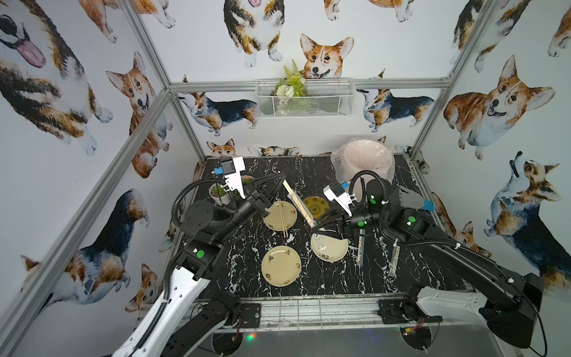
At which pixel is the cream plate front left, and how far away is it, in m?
(280, 264), 0.857 m
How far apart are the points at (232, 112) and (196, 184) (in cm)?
75.0
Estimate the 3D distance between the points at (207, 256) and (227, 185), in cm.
15.1
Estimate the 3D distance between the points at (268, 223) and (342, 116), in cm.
55.5
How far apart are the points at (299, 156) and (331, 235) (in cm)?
75.4
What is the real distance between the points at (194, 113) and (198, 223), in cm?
82.3
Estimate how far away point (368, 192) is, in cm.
52.5
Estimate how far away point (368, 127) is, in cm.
115.9
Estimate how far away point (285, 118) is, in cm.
93.5
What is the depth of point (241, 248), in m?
0.908
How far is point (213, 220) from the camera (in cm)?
41.4
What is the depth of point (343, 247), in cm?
89.7
